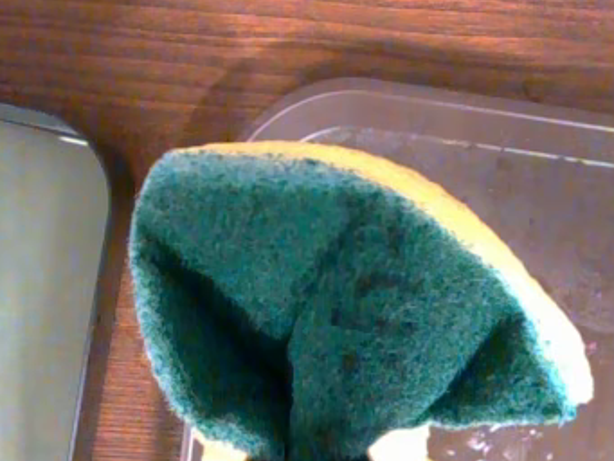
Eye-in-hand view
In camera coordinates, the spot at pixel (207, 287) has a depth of 3.4 inches.
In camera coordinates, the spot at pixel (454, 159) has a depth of 8.1 inches.
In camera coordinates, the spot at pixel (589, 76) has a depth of 7.9 inches.
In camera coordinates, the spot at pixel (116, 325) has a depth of 8.7 inches.
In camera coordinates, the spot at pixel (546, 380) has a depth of 3.2 inches.
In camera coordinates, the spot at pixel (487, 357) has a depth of 3.3 inches.
